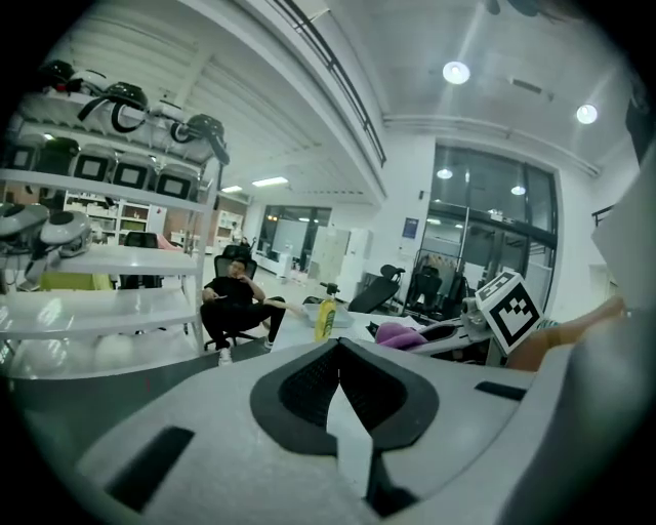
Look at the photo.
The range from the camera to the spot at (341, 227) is 4.02 m.
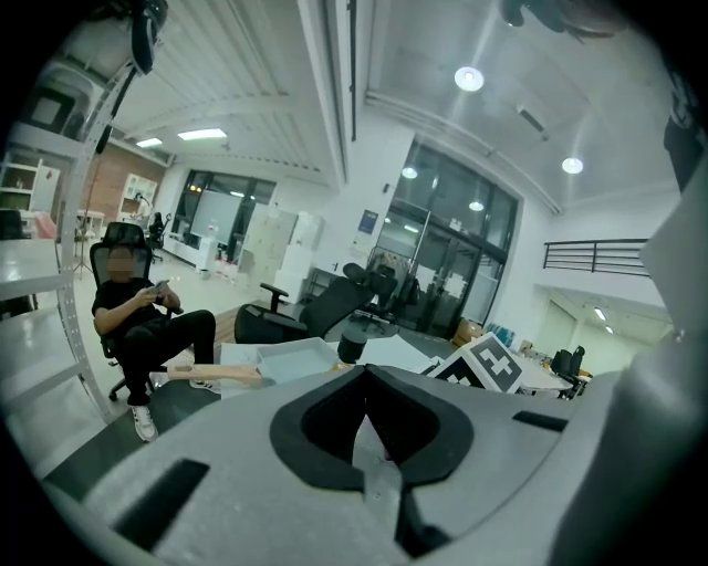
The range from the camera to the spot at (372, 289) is 2.84 m.
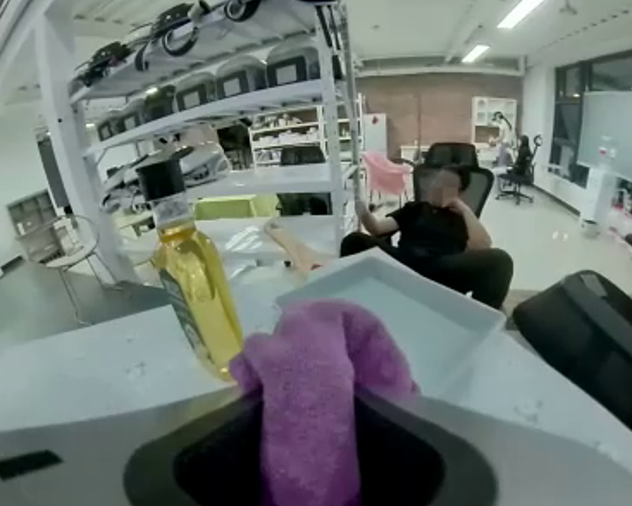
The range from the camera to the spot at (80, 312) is 1.67 m.
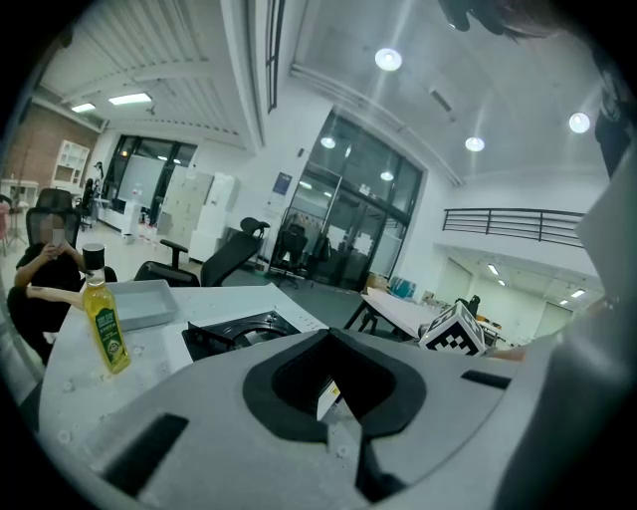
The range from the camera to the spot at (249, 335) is 0.25 m.
